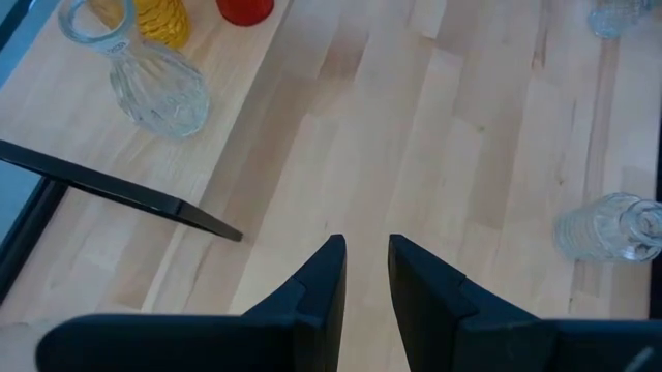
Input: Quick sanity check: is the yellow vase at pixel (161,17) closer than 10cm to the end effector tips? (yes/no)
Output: No
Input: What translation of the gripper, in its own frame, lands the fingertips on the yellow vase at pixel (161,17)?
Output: 14.7cm to the left; 9.4cm up; 19.6cm forward
